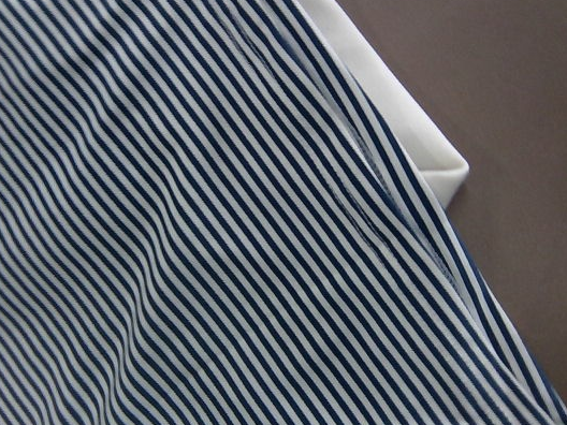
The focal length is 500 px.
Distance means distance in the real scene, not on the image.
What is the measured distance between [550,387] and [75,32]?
27.7cm

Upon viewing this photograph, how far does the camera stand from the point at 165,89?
239 mm

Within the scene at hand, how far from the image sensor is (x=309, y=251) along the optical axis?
233 millimetres

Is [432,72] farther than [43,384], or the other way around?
[43,384]

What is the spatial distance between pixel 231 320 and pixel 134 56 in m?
0.137

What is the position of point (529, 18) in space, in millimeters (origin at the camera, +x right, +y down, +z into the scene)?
(110, -86, 226)

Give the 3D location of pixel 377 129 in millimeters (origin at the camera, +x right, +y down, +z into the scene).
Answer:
(43, -38, 229)

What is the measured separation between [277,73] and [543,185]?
5.13 inches

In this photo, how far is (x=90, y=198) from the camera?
240mm

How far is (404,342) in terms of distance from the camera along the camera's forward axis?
0.749ft

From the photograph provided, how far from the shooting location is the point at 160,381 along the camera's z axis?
0.794 ft

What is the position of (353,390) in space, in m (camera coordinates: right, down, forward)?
(0.033, 0.083, 0.232)

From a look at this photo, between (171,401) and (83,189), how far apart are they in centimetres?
11.4

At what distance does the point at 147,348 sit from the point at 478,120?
189 mm

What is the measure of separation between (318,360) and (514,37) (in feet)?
0.564

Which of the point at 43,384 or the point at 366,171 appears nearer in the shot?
the point at 366,171

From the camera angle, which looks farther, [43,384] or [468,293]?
[43,384]

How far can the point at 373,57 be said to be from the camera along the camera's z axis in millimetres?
231

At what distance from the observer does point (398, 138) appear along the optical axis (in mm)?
230

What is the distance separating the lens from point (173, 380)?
9.52 inches

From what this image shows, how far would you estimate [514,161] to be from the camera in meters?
0.227
